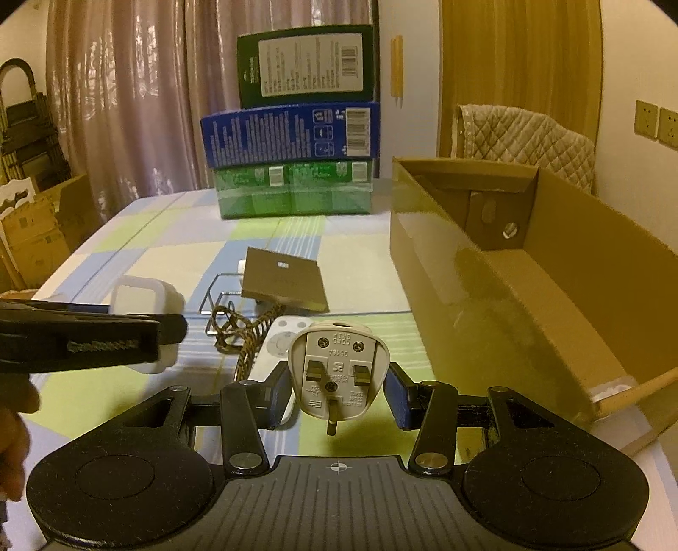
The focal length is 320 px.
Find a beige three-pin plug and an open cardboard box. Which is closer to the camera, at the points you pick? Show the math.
Beige three-pin plug: pixel (337, 364), depth ≈ 13.5 cm
Open cardboard box: pixel (550, 271), depth ≈ 35.3 cm
Comparison: 13.5 < 35.3
Answer: beige three-pin plug
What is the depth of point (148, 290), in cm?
18.4
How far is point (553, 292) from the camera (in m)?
0.329
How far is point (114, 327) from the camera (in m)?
0.106
